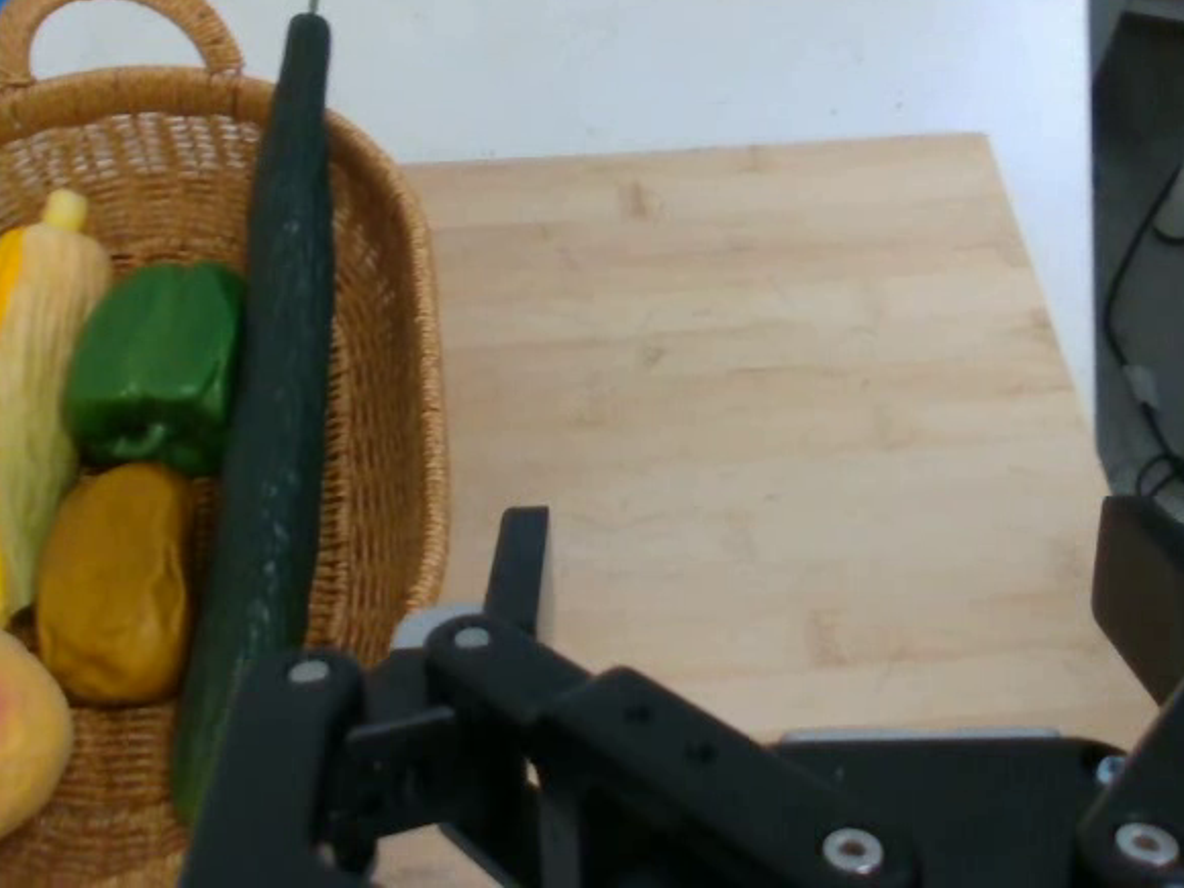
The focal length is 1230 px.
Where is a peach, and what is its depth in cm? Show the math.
Pixel: (5, 725)
Opposite edges: (19, 642), (19, 827)
Size in pixels = 827 − 642 = 185 px
True size ≈ 6.2 cm
Distance from the camera = focal length × true size / size in pixels = 1230 × 6.2 / 185 = 41.2 cm
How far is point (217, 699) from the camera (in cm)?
43.3
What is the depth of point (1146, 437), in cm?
112.1
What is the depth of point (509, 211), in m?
0.620
